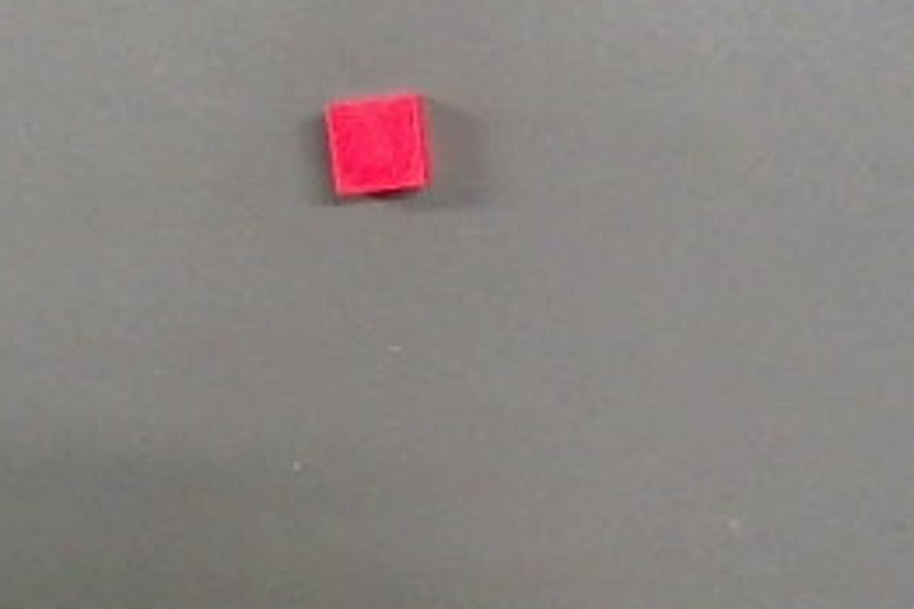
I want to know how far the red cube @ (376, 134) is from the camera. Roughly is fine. 56 cm
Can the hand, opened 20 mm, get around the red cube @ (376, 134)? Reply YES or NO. NO
